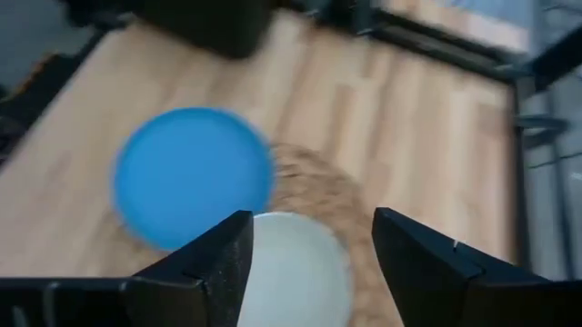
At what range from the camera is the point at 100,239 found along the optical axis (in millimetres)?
363

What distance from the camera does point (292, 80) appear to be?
1.679 feet

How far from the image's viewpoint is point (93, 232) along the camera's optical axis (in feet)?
1.196

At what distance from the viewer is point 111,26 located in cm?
49.4

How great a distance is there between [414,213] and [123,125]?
0.452 m

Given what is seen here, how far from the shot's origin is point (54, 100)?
42.7 centimetres

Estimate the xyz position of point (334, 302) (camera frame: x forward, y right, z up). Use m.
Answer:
(0.315, 0.048, -0.147)

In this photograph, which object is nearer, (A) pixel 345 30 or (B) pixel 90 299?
(B) pixel 90 299

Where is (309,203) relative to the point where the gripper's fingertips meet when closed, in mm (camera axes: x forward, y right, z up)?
(308, 19, -36)

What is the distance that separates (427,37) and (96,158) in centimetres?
63.0

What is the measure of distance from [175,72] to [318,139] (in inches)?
10.14

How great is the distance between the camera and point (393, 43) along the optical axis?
58.8cm

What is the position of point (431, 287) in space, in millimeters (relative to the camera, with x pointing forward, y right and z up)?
(72, 35, -30)

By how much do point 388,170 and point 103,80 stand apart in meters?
0.468

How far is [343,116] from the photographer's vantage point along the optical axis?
49.9 cm

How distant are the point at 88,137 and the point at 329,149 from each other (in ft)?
1.153

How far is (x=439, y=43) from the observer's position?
59.5 cm

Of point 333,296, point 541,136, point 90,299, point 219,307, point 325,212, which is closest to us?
point 90,299

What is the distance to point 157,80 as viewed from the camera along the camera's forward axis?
46.9cm

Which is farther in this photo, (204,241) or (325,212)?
(325,212)

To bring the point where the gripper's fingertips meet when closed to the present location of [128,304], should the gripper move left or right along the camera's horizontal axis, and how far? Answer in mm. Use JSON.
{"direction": "left", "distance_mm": 30}

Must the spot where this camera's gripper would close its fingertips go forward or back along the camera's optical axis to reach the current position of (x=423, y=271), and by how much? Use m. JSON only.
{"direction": "back", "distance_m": 0.034}

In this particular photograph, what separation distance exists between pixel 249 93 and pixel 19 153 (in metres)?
0.325

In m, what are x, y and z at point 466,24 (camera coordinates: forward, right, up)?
(0.644, 0.392, 0.311)

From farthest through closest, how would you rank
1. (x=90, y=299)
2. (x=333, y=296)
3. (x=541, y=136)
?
(x=541, y=136), (x=333, y=296), (x=90, y=299)

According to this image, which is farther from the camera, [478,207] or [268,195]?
[478,207]

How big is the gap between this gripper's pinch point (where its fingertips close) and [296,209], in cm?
30.4
